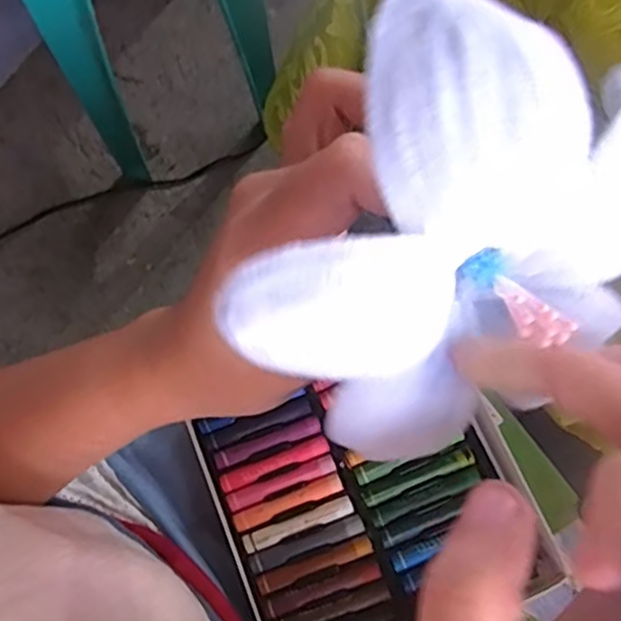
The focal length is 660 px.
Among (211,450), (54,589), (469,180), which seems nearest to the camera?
(469,180)

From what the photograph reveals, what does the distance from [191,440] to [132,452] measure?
4.0 cm

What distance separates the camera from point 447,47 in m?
0.127

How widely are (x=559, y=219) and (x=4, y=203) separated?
3.463 feet

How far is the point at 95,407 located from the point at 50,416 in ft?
0.079

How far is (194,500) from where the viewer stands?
0.399 metres

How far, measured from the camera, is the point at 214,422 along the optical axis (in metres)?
0.404

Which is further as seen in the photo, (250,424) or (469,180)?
(250,424)

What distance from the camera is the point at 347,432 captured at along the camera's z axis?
16.5 centimetres

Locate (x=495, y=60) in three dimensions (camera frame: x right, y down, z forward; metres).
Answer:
(0.034, -0.045, 0.125)

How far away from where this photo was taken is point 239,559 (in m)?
0.378

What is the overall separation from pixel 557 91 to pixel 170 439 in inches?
13.14

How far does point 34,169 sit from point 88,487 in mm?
800

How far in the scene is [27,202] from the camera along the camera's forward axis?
103.9 cm

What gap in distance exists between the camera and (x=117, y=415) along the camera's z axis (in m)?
0.247

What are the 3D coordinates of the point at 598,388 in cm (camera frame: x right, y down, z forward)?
(6.1, 1.7, 14.1)

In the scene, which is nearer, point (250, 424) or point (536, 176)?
point (536, 176)

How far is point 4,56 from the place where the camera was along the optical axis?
1095 mm

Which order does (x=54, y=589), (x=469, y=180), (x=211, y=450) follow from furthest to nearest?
(x=211, y=450), (x=54, y=589), (x=469, y=180)

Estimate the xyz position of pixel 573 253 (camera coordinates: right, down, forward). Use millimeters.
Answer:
(59, -12, 152)

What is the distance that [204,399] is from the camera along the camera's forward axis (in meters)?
0.224

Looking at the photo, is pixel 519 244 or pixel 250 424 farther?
pixel 250 424
